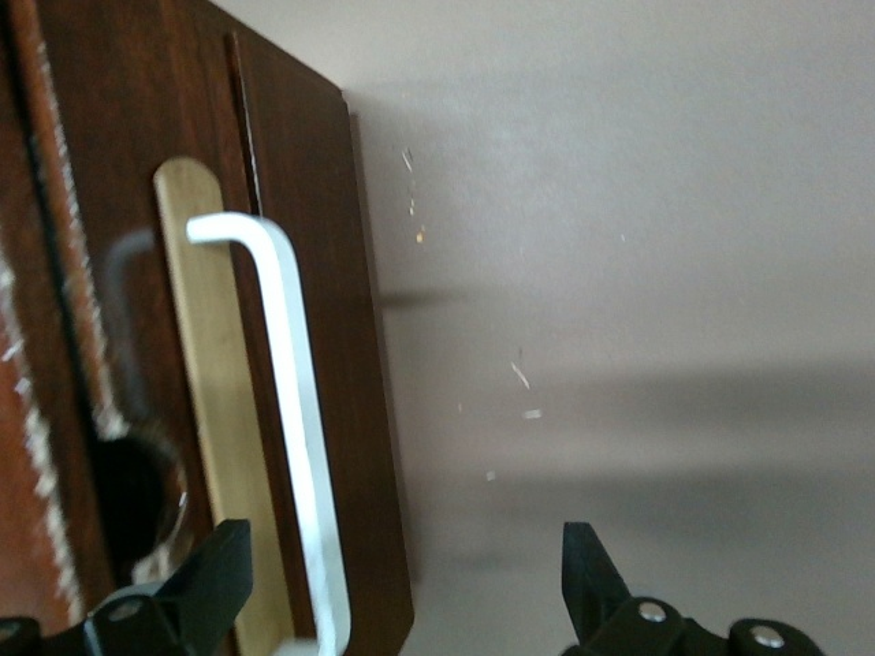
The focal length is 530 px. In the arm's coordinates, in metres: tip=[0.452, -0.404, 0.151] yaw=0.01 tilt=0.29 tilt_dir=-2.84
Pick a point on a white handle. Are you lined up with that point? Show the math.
White handle: at (263, 238)
Going straight down, the gripper lands at: (499, 391)
Gap right in the image ~ -0.046 m
Gap up in the image ~ 0.092 m
Image right, in the arm's axes = (cos(yaw), sin(yaw)) = (cos(0.01), sin(0.01)) = (1.000, 0.010)
Image up, in the arm's axes = (-sin(yaw), cos(yaw)) = (-0.010, 1.000)
Move = gap right * image right + gap up * image up = -0.046 * (1.000, 0.010) + 0.092 * (-0.010, 1.000) = (-0.047, 0.092) m
Target = tip + move = (0.452, -0.404) + (-0.047, 0.092) = (0.405, -0.312) m
Distance to move = sqrt((-0.047)**2 + 0.092**2) = 0.103 m
Lined up (within 0.02 m)? 0.103 >= 0.02, so no
